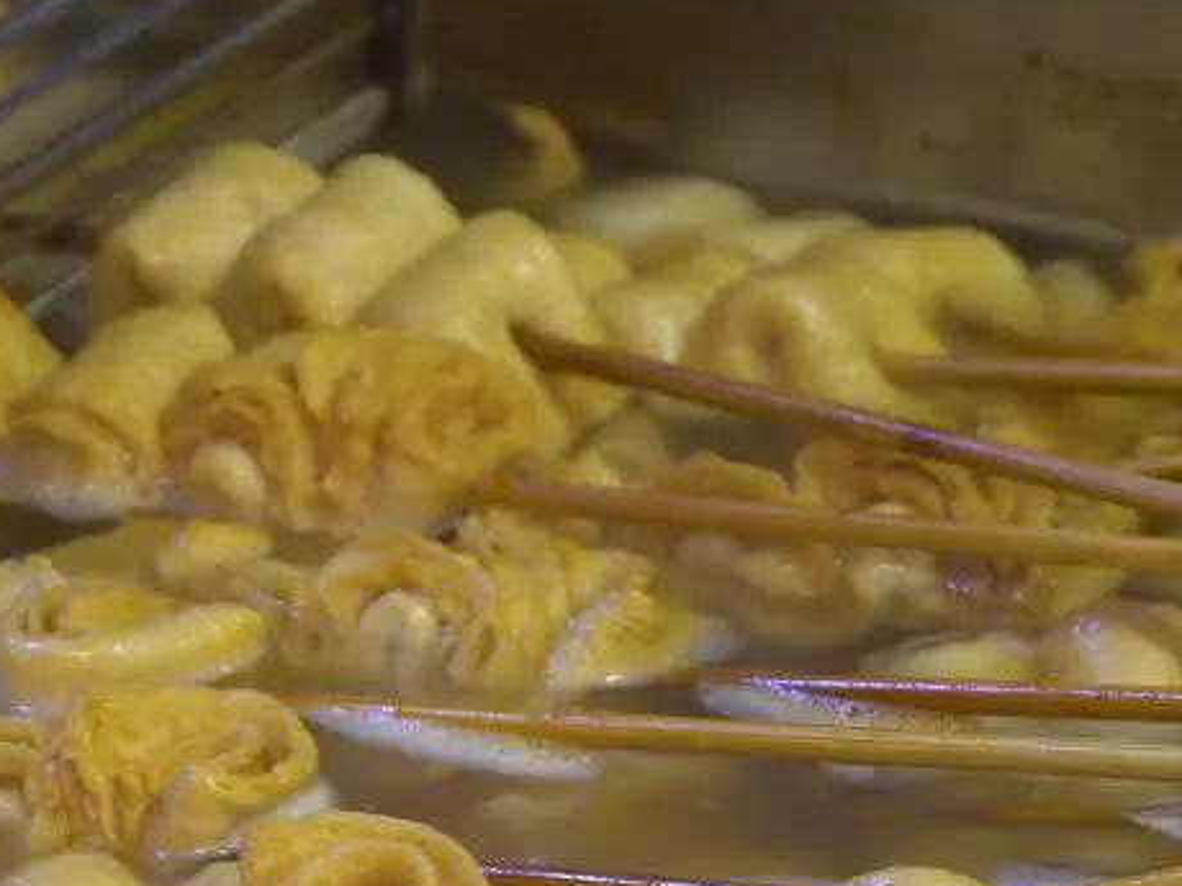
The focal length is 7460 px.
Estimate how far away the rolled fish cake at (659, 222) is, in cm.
123.9
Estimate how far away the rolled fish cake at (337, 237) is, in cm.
117.8
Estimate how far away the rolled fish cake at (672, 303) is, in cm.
118.3
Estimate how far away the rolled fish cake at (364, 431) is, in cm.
113.5
